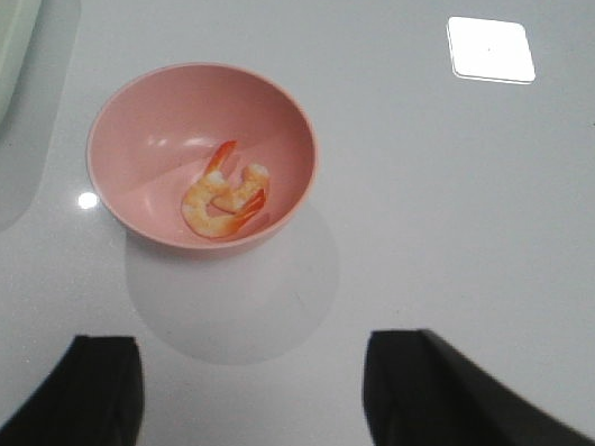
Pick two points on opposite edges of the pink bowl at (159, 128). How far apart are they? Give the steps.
Real span ~ 13.2 cm
Edge pixels: (87, 148), (316, 164)
Apparent span = sqrt((316 - 87)**2 + (164 - 148)**2) = 230 px
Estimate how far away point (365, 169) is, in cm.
39.3
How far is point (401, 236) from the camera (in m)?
0.367
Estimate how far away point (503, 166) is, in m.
0.401
